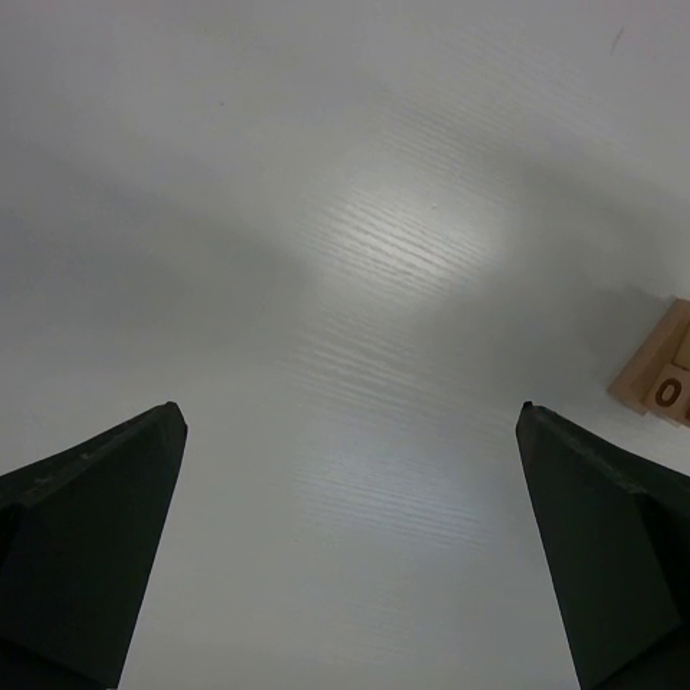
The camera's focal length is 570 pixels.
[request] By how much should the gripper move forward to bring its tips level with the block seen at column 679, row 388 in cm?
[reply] 11.1
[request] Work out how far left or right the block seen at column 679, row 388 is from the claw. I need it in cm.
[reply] right: 18.9
